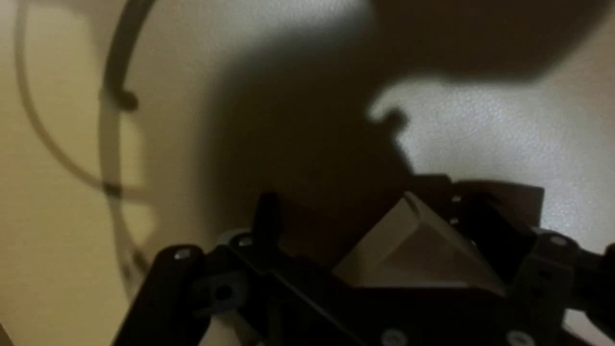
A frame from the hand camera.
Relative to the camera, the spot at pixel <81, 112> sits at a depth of 19 cm.
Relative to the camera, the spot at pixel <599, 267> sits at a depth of 11 cm.
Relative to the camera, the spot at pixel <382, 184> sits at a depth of 17 cm.
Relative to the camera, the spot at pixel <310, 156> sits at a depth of 17 cm.
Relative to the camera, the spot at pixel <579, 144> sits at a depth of 16 cm.
